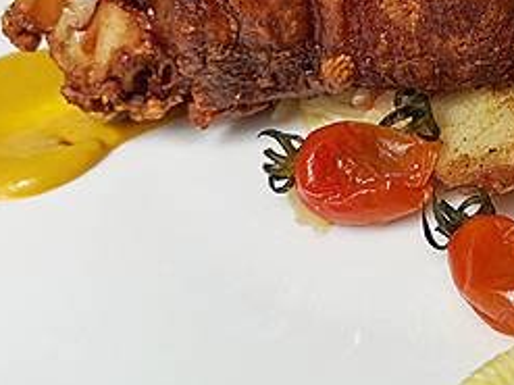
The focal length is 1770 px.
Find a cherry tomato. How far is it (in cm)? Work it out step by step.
Position in the image: (363, 173)
Edge pixels: (294, 173), (431, 171)
Span in the image = sqrt((431 - 294)^2 + (173 - 171)^2) = 137 px
True span: about 3.4 cm
Depth = focal length * true span / span in the image = 1770 * 3.4 / 137 = 43.9 cm
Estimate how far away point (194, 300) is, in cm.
41.5
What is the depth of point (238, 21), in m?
0.442
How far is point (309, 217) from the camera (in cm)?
43.5
